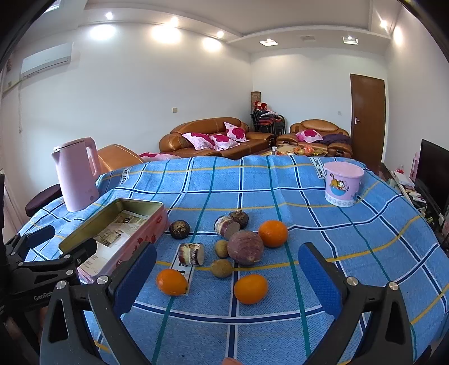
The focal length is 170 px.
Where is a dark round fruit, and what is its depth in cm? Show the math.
Location: (180, 229)
Endpoints: (168, 229), (190, 229)
Span in the image = 190 − 168 = 22 px
Actual span ≈ 3.9 cm
Depth = focal length × actual span / span in the image = 170 × 3.9 / 22 = 30.1 cm
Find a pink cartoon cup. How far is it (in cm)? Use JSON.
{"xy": [343, 180], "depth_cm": 30.6}
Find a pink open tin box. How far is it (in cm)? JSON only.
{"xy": [118, 239], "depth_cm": 28.4}
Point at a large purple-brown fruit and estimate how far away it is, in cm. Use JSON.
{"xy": [245, 248], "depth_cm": 21.0}
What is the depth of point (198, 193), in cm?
43.5
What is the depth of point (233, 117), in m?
3.670
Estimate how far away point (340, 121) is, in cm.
304.7
